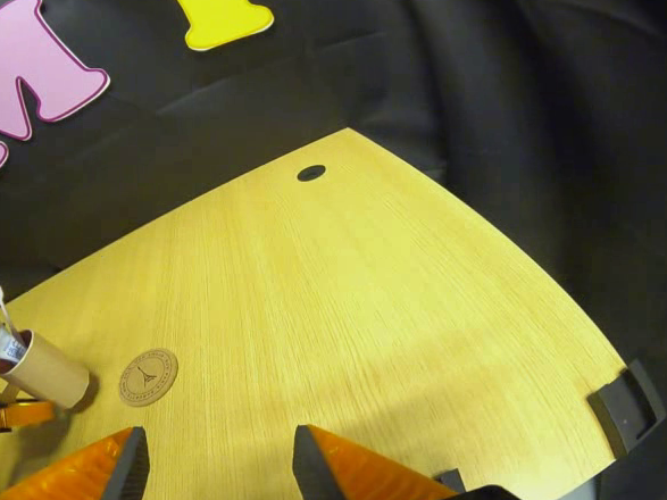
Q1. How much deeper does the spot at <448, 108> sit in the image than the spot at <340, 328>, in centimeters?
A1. Estimated 26.8 cm.

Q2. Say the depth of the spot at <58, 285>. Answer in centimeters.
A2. 64.3 cm, roughly.

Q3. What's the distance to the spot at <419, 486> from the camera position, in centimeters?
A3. About 9.5 cm.

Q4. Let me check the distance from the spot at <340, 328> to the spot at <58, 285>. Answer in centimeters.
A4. Estimated: 69.1 cm.

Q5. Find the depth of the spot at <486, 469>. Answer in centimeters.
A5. I'd say 19.1 cm.

